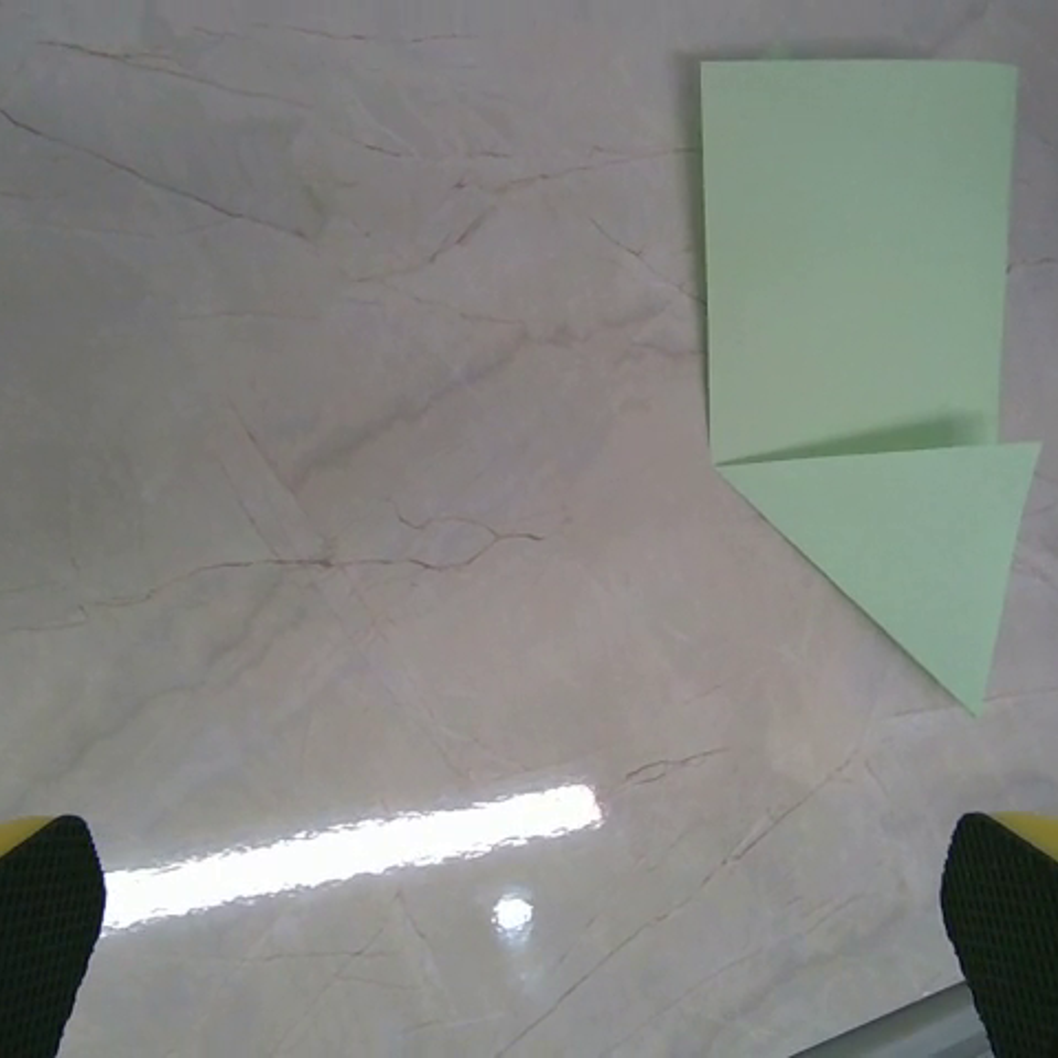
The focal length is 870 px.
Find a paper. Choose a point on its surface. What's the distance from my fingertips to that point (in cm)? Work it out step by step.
Where the fingertips would meet: at (519, 859), depth ≈ 9.3 cm
Paper: at (856, 175), depth ≈ 25.1 cm
Forward = object depth - fingertip depth = 25.1 - 9.3 = 15.8 cm
Right of the fingertips ≈ 10.0 cm
Down from the fingertips ≈ -13.9 cm
Total distance = √(forward² + right² + down²) = √(15.8² + 10.0² + (-13.9)²) = 23.3 cm
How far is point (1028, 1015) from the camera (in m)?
0.080
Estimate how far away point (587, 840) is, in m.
0.214
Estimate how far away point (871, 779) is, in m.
0.261
